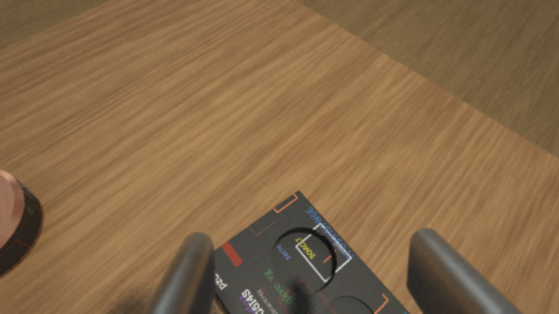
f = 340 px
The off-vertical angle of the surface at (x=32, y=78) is 90°.
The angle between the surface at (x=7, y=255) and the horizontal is 90°.
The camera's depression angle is 58°.
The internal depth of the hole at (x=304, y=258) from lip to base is 12 mm.
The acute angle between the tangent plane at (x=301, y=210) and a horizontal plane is 0°.
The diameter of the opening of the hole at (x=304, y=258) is 47 mm.
